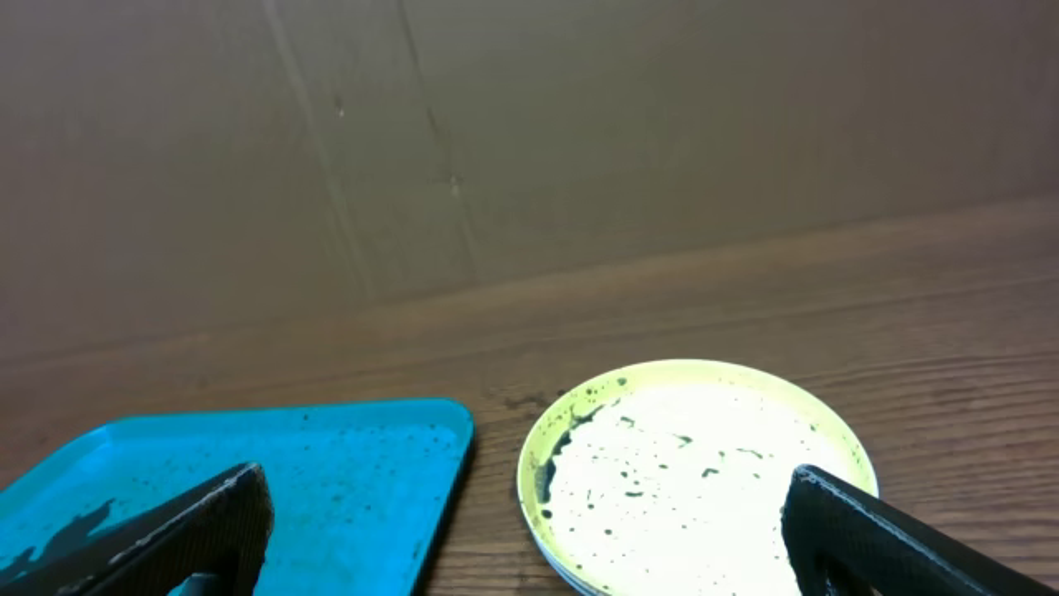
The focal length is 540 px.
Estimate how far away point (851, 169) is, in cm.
52.6
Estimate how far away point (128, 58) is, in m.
0.57
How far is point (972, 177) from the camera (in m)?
0.51
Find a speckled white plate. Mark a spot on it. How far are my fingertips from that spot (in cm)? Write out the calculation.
Where the fingertips would meet: at (523, 493), depth ≈ 9.5 cm
Speckled white plate: at (664, 452), depth ≈ 32.5 cm
Forward = object depth - fingertip depth = 32.5 - 9.5 = 23.0 cm
Right of the fingertips ≈ 8.5 cm
Down from the fingertips ≈ 6.0 cm
Straight-line distance = √(forward² + right² + down²) = √(23.0² + 8.5² + 6.0²) = 25.2 cm
